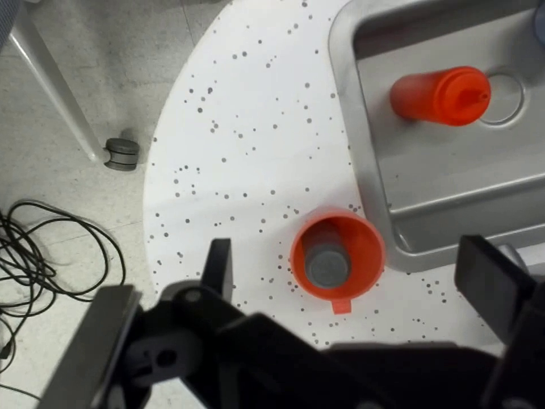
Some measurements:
Prompt: how far between the grey sink basin seen at (367, 158) and the point seen at (328, 268)
Response: About 7.6 cm.

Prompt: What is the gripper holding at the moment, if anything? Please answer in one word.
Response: Nothing

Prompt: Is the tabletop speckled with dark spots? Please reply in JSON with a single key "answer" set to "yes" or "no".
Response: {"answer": "yes"}

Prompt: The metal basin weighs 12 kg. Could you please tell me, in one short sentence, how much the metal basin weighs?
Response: The metal basin weighs 12 kg.

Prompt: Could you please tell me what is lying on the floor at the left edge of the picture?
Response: A tangle of black cables

Prompt: is the point seen at (328, 268) nearer to camera compared to pixel (229, 220)
Reply YES or NO.
Response: YES.

